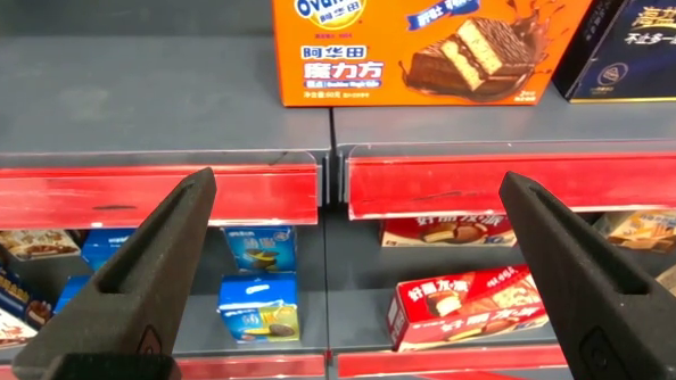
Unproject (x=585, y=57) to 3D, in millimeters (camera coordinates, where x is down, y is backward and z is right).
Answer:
(-86, -241, 160)

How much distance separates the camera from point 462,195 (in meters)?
0.241

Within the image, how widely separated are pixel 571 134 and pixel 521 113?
0.110 feet

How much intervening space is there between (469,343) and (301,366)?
0.245 metres

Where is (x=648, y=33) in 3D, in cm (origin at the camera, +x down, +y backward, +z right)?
(-9.5, -22.6, 18.8)

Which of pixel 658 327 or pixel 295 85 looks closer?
pixel 658 327

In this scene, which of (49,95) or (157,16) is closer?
(49,95)

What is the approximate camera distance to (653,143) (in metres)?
0.237

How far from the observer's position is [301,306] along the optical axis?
56.6cm

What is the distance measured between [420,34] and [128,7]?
28.2 cm

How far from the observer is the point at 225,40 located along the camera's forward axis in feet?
1.007

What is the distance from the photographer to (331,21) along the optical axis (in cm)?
20.9

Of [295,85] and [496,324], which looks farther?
[496,324]

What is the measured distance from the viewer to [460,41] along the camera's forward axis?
220 mm

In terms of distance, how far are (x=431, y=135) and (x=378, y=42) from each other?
0.067 metres

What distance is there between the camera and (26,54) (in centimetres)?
29.2

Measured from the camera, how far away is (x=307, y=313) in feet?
1.838

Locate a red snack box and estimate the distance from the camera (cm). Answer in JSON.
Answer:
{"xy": [472, 310], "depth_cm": 46.8}
